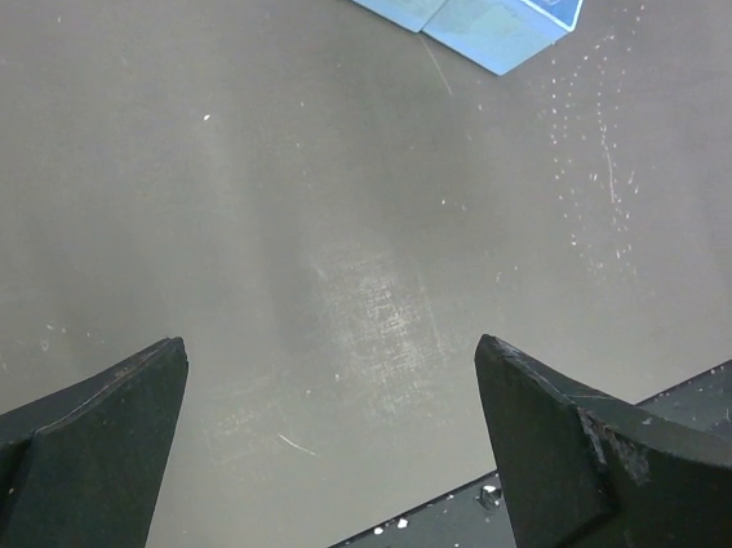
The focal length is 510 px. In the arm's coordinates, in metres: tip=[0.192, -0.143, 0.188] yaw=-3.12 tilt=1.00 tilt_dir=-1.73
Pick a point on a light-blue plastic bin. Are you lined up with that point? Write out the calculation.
Light-blue plastic bin: at (501, 19)
Spot straight below the gripper: (258, 345)
Error right in the image ≈ 0.143 m
Error up in the image ≈ 0.203 m
Image right, in the arm's axes = (cos(yaw), sin(yaw)) = (cos(-3.12), sin(-3.12)) = (-1.000, -0.022)
Image up, in the arm's axes = (-sin(yaw), cos(yaw)) = (0.022, -1.000)
Move = error right · image right + error up · image up = 0.143 · (-1.000, -0.022) + 0.203 · (0.022, -1.000) = (-0.139, -0.206) m
New position = tip + move = (0.192, -0.143) + (-0.139, -0.206) = (0.053, -0.349) m
Length of the move = √((-0.139)² + (-0.206)²) = 0.249 m
Lined up (within 0.02 m)? 0.249 ≥ 0.02, so no
